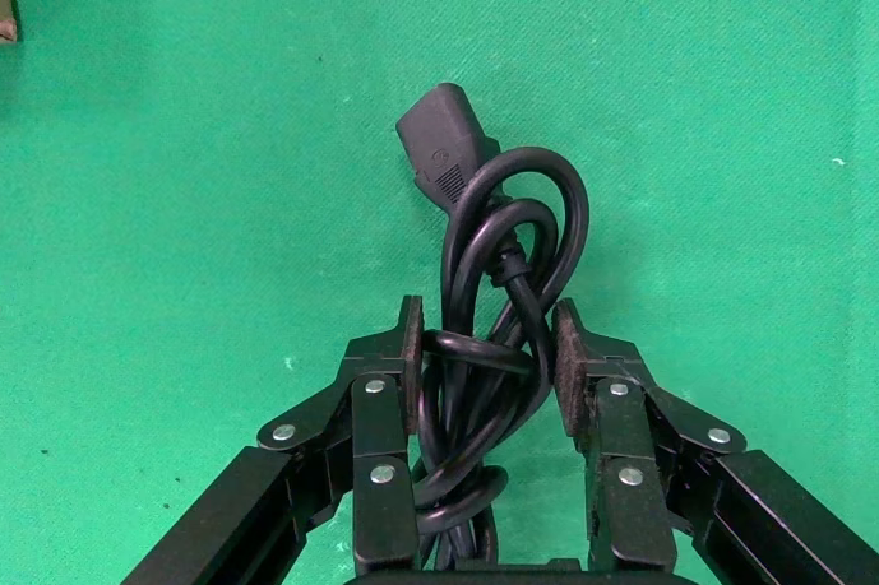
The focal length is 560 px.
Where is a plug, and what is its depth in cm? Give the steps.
Pixel: (449, 147)
Opposite edges: (416, 174), (475, 114)
Apparent size = sqrt((475 - 416)^2 + (174 - 114)^2) = 84 px
Physical size ≈ 2.3 cm
Distance = focal length * physical size / apparent size = 560 * 2.3 / 84 = 15.3 cm
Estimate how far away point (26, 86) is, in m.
0.176
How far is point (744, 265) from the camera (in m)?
0.180
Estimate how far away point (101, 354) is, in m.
0.191
